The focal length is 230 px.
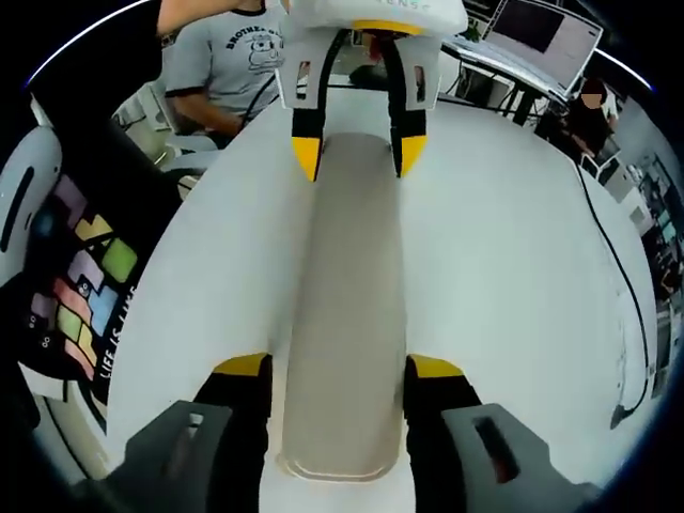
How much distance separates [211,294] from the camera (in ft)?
0.453

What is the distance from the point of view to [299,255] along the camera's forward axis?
0.152 metres

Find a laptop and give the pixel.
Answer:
(524, 32)

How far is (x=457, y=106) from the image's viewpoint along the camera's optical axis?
28.9cm

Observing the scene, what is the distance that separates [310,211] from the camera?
17.0cm

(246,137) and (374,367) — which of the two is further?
(246,137)

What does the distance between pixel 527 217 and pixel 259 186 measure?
268mm

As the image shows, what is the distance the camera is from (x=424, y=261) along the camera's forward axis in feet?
0.492

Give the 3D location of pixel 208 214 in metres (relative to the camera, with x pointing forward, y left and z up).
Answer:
(0.171, 0.113, 0.036)

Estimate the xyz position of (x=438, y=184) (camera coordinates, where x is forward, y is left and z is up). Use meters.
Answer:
(0.187, -0.092, 0.065)

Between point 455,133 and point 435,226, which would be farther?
point 455,133

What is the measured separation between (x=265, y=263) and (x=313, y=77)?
0.422 feet

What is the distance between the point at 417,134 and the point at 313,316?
0.145 metres

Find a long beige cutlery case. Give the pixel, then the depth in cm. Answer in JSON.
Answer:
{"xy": [347, 299], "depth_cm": 10.2}

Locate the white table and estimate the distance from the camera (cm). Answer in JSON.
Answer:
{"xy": [502, 235], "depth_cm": 16.1}

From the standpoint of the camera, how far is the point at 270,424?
9.9 centimetres

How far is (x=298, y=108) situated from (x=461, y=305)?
171 mm

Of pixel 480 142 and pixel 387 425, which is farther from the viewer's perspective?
pixel 480 142

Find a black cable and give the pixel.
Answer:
(638, 309)

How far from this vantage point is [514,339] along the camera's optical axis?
11.9 cm

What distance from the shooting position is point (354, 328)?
0.316 ft

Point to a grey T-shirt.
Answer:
[219,59]
